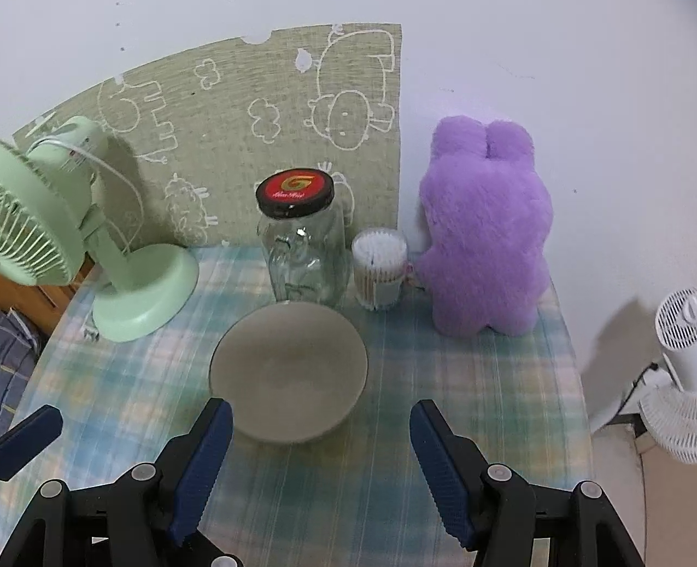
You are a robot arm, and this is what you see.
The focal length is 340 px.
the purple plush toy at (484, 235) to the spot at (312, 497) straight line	27 cm.
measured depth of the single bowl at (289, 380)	29 cm.
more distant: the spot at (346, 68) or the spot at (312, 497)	The spot at (346, 68).
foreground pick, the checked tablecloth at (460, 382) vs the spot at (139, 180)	The checked tablecloth at (460, 382).
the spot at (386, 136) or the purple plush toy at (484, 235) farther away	The spot at (386, 136).
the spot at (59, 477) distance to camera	22 cm.
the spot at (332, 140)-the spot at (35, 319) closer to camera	The spot at (332, 140).
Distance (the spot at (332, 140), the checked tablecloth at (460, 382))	29 cm.
